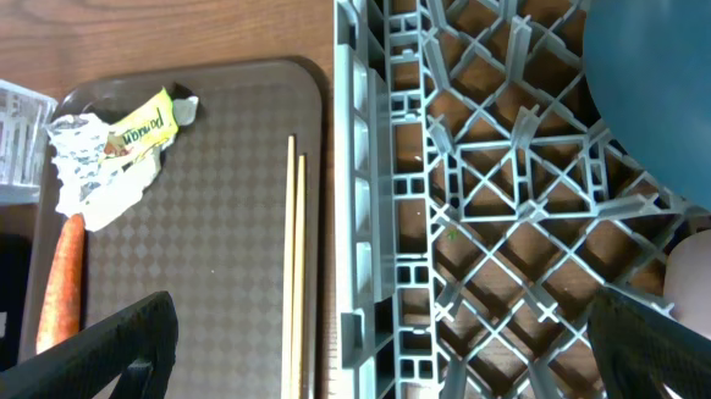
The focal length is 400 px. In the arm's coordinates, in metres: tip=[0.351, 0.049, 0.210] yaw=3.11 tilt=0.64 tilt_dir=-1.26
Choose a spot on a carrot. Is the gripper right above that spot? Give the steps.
Carrot: pixel (58, 327)
Spot straight below the gripper: (457, 272)
Offset right in the image ≈ -0.353 m
Offset up in the image ≈ -0.056 m
Image right, in the arm's axes = (cos(yaw), sin(yaw)) = (cos(3.11), sin(3.11)) = (-1.000, 0.032)
Image up, in the arm's axes = (-sin(yaw), cos(yaw)) = (-0.032, -1.000)
Move = offset right * image right + offset up * image up = -0.353 * (-1.000, 0.032) + (-0.056) * (-0.032, -1.000) = (0.355, 0.045) m
Target = tip + move = (0.351, 0.049) + (0.355, 0.045) = (0.706, 0.094) m
Length of the move = sqrt(0.355^2 + 0.045^2) = 0.358 m
Lined up (within 0.02 m)? 0.358 >= 0.02, so no
